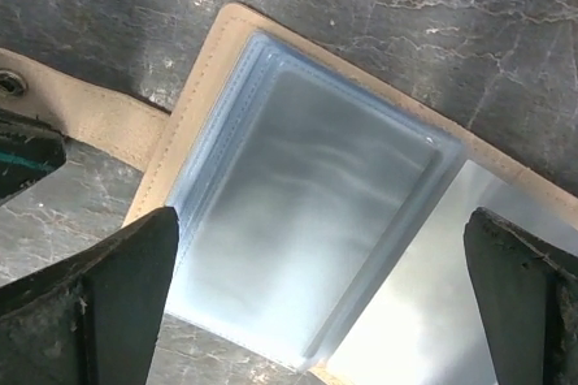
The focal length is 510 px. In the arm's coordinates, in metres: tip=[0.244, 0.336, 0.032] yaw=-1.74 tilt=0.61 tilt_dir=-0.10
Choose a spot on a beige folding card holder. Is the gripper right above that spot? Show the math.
Beige folding card holder: pixel (408, 354)
Where the gripper would land: (321, 204)
Error right in the image ≈ 0.030 m
Error up in the image ≈ -0.060 m
Image right, in the arm's axes = (cos(yaw), sin(yaw)) = (cos(-1.74), sin(-1.74)) = (-0.168, -0.986)
Image up, in the arm's axes = (-sin(yaw), cos(yaw)) = (0.986, -0.168)
Move = error right × image right + error up × image up = 0.030 × (-0.168, -0.986) + (-0.060) × (0.986, -0.168) = (-0.064, -0.019) m
New position = tip + move = (0.244, 0.336) + (-0.064, -0.019) = (0.180, 0.317) m
Distance to move = √((-0.064)² + (-0.019)²) = 0.067 m
Lined up (within 0.02 m)? 0.067 ≥ 0.02, so no
